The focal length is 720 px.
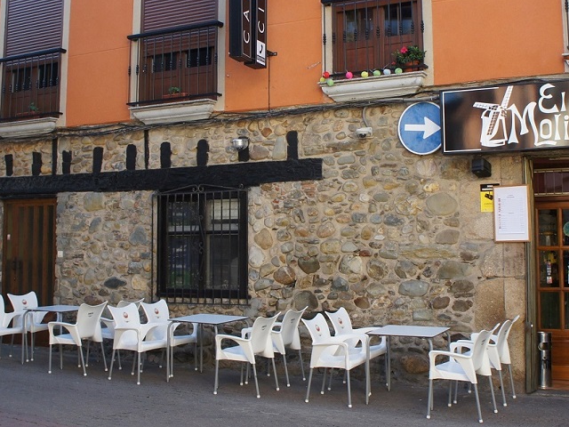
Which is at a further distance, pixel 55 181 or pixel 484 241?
pixel 55 181

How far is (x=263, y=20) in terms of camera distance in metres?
7.89

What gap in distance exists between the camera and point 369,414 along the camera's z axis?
595cm

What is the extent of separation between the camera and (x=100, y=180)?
9009mm

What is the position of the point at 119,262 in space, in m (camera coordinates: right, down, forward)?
(-2.00, 0.60, 8.82)

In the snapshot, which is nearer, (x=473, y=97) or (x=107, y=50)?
(x=473, y=97)

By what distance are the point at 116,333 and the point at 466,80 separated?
4.31m

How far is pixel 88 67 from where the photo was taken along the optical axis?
9195mm

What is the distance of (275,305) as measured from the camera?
25.6 ft

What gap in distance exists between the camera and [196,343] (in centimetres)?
790

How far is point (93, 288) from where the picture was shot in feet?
29.5

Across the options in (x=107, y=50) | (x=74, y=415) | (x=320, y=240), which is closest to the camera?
(x=74, y=415)

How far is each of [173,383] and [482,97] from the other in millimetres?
4144

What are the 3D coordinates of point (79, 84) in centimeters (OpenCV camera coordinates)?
(-261, -164, 925)

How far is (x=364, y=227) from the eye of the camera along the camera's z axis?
7342 mm

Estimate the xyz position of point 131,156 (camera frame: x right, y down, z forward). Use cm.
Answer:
(-186, -70, 880)

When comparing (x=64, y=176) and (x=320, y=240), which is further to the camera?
(x=64, y=176)

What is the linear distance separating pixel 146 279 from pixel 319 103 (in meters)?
2.98

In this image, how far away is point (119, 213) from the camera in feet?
29.1

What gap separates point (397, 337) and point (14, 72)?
638cm

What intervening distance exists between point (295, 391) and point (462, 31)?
3.86 m

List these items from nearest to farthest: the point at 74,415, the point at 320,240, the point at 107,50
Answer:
1. the point at 74,415
2. the point at 320,240
3. the point at 107,50

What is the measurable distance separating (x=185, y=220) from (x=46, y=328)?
7.48 ft
